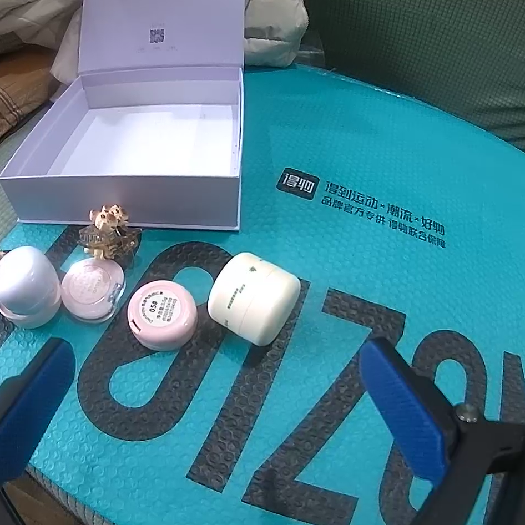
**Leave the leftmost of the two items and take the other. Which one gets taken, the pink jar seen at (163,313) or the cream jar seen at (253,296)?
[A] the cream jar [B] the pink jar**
A

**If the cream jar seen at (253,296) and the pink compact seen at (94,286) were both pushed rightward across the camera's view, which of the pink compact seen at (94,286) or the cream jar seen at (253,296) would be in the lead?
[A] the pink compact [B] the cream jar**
B

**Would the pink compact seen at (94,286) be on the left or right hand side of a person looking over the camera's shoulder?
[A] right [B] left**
B

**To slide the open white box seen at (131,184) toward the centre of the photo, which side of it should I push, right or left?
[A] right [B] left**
B

